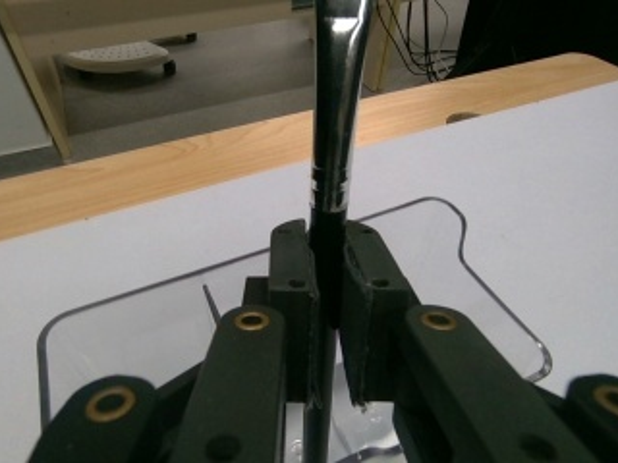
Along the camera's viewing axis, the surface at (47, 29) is 104.1 cm out.
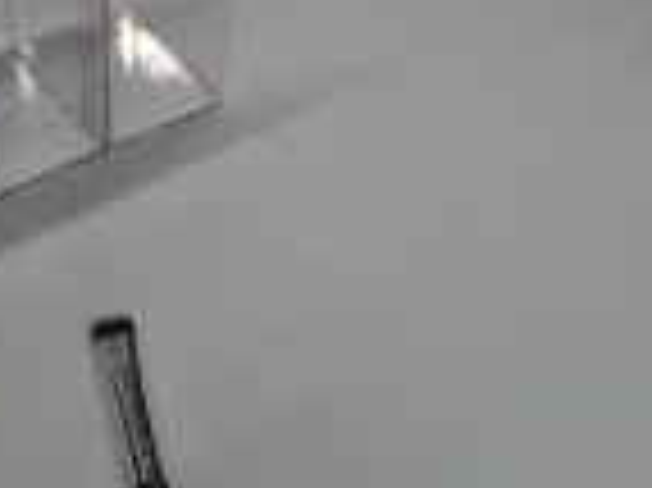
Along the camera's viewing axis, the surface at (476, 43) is 33.4 cm out.
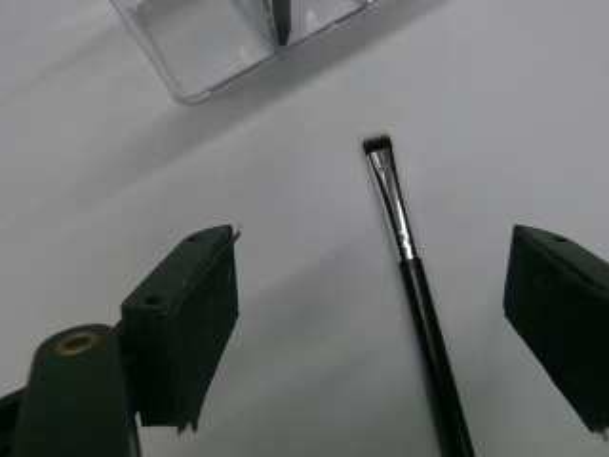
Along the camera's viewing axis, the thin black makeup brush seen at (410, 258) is 13.3 cm out.
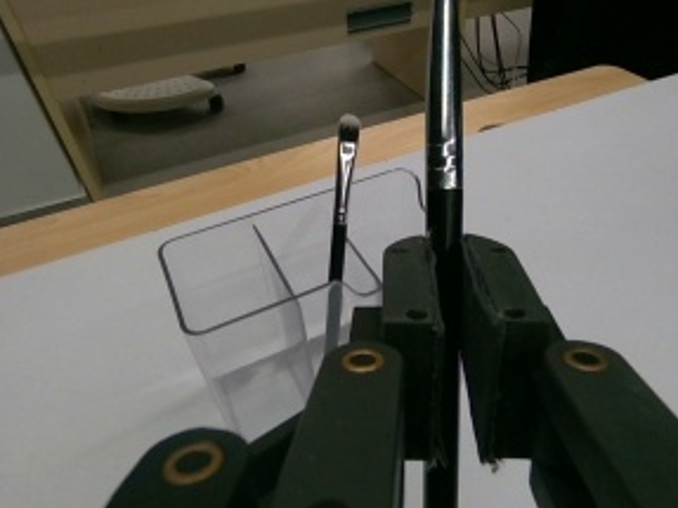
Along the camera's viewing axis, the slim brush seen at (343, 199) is 24.9 cm out.
